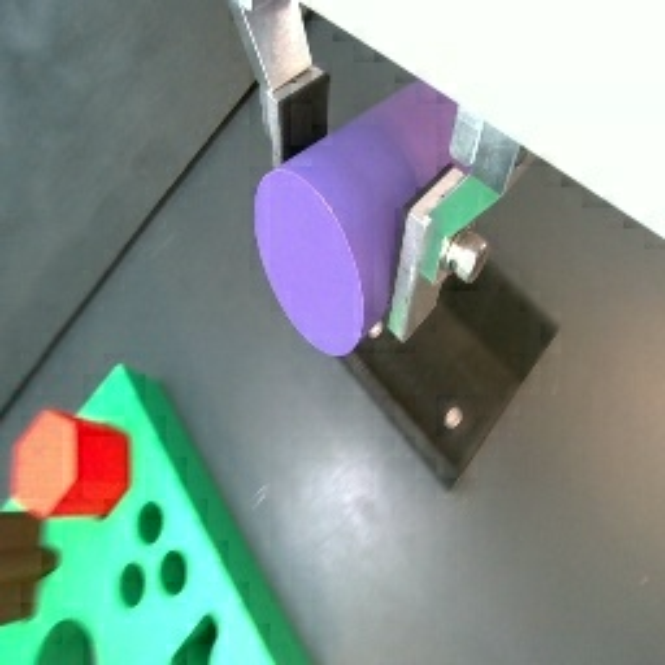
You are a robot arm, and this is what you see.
the depth at pixel 390,180 (cm)? Leave out the unit. -> 13.1
What depth does the camera see pixel 502,68 at (cm)? Leave out the unit. -> 6.8
distance pixel 390,180 and pixel 492,414
(in cm) Leave out the unit. -> 19.9
